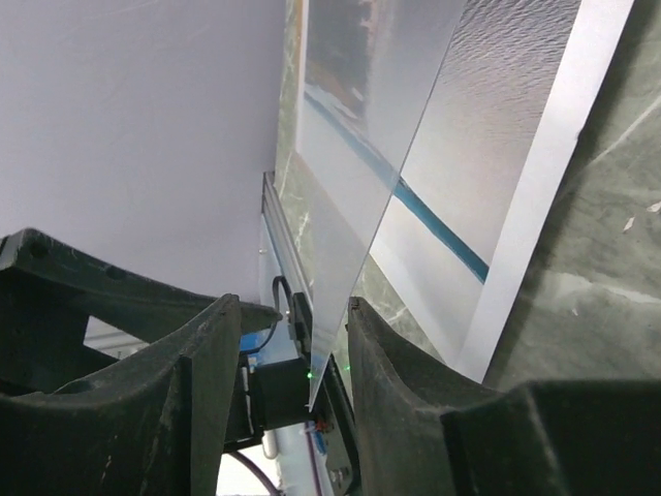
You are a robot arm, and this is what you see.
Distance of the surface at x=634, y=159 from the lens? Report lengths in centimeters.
12.5 centimetres.
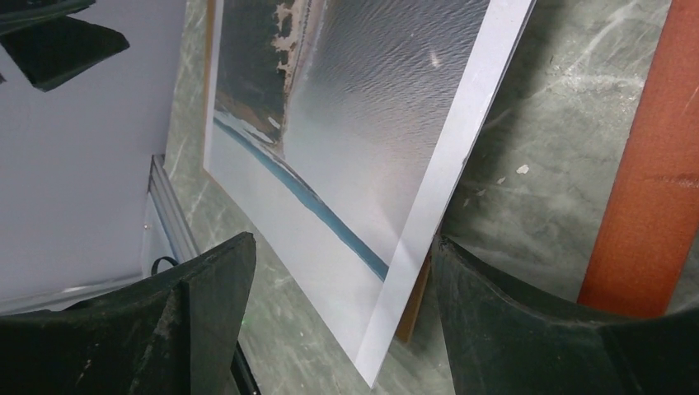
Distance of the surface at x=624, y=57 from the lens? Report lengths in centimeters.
11.4 centimetres.
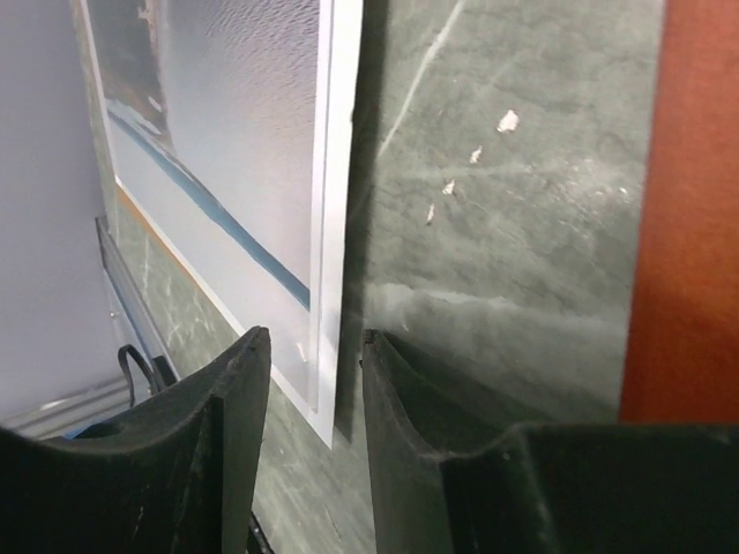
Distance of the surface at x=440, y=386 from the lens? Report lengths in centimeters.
13.3 centimetres.
